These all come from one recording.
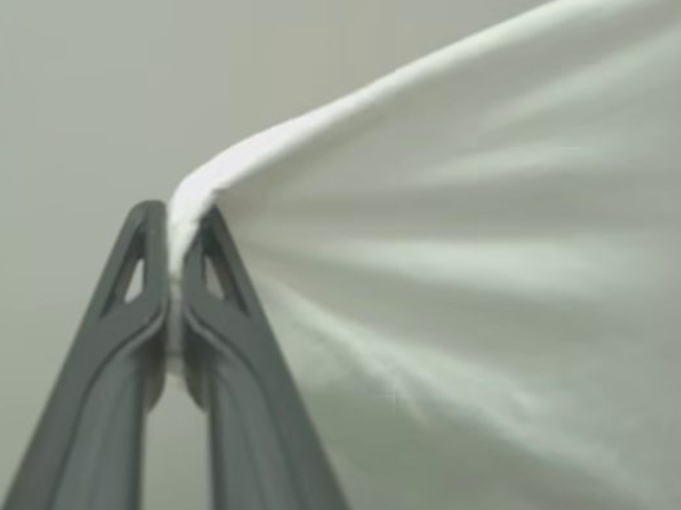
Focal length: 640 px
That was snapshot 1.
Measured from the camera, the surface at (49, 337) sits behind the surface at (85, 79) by 3.0 inches.
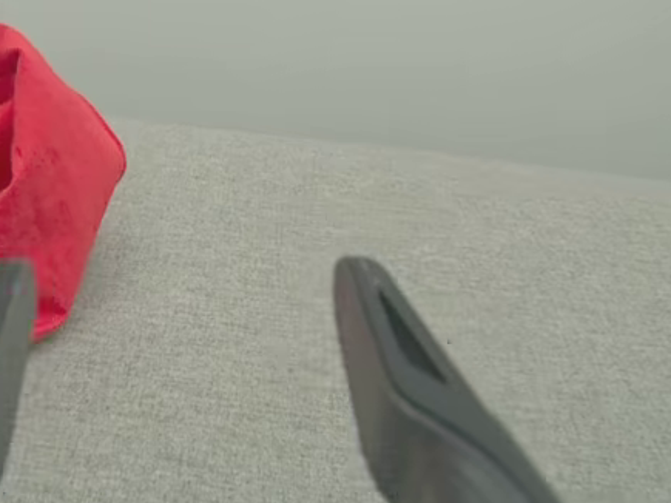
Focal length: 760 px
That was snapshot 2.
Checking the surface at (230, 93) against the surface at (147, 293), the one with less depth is the surface at (147, 293).
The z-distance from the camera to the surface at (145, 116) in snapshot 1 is 19.9 inches.
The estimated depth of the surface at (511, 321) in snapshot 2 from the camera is 13.1 inches.
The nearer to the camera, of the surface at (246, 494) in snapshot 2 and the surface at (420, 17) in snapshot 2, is the surface at (246, 494) in snapshot 2.
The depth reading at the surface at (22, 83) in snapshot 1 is 18.1 inches.
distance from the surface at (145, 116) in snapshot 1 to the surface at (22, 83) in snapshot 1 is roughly 4.2 inches
